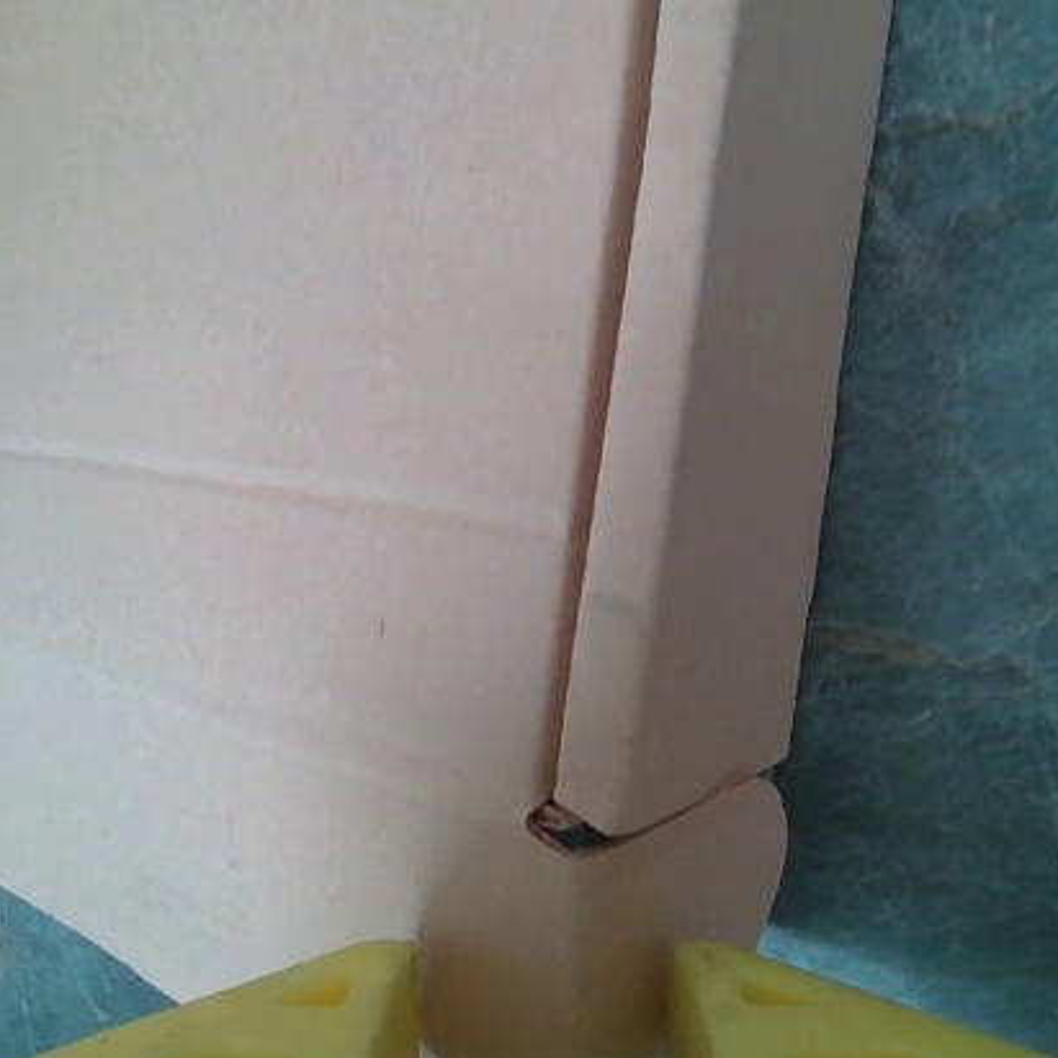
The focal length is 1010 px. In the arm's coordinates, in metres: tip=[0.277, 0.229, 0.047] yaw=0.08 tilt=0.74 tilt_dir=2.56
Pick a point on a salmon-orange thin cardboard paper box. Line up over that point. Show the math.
Salmon-orange thin cardboard paper box: at (320, 384)
Where the gripper would land: (544, 987)
Offset right in the picture ≈ -0.021 m
Offset up in the picture ≈ 0.058 m
Picture right, in the arm's axes = (cos(yaw), sin(yaw)) = (cos(0.08), sin(0.08)) = (0.997, 0.080)
Picture up, in the arm's axes = (-sin(yaw), cos(yaw)) = (-0.080, 0.997)
Move = offset right × picture right + offset up × picture up = -0.021 × (0.997, 0.080) + 0.058 × (-0.080, 0.997) = (-0.026, 0.056) m
New position = tip + move = (0.277, 0.229) + (-0.026, 0.056) = (0.251, 0.285) m
Length of the move = √((-0.026)² + 0.056²) = 0.062 m
Already lined up (within 0.02 m)? 0.062 ≥ 0.02, so no
